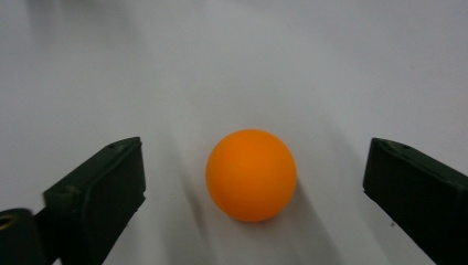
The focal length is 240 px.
Could you tell me the width of the orange ball? Give it in m. Number only.
Answer: 0.037
